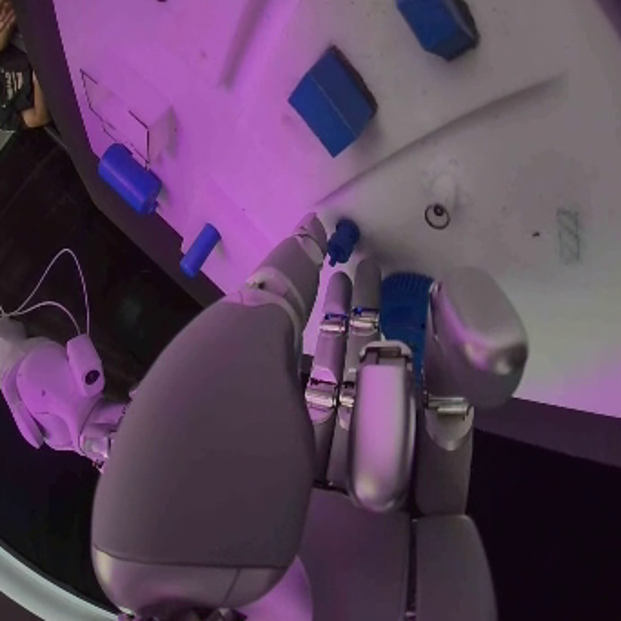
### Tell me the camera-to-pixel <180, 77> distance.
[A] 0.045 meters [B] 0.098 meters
[B] 0.098 meters

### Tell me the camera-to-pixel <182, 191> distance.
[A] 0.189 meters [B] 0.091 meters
[A] 0.189 meters

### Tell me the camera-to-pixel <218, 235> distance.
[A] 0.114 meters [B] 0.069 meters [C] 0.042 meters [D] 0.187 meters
[D] 0.187 meters

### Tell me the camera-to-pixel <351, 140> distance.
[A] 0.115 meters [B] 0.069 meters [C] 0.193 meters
[B] 0.069 meters

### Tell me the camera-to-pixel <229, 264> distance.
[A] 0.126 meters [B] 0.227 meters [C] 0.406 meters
[B] 0.227 meters

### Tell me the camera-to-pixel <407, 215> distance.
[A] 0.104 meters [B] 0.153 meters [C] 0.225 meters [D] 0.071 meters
[A] 0.104 meters

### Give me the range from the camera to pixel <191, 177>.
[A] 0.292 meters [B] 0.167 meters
[B] 0.167 meters

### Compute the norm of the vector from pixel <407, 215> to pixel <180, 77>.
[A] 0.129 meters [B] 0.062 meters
[A] 0.129 meters

